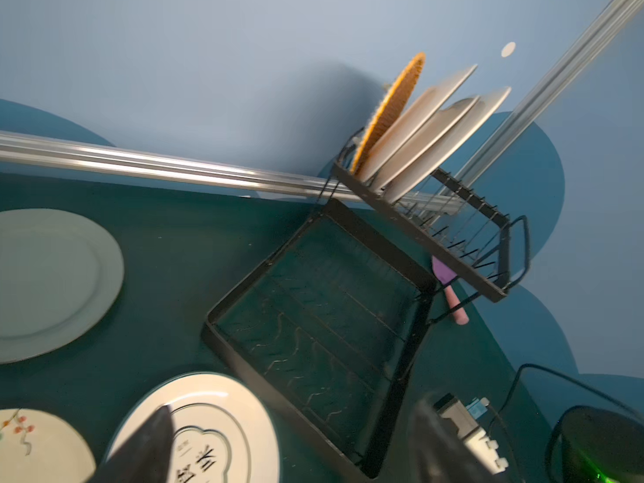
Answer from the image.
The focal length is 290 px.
How should the TCP move vertically in its camera image, up or down, to point straight at the white flower-outlined round plate at x=224, y=449?
Answer:
Shift down, then it points at the white flower-outlined round plate at x=224, y=449.
Which way, and how far, should the hand shift sideways to be centered on the white flower-outlined round plate at x=224, y=449?
Answer:
Around 7.8 cm left.
If I'm looking through this camera, how far away is the white flower-outlined round plate at x=224, y=449?
Answer:
Somewhere near 36.6 cm.
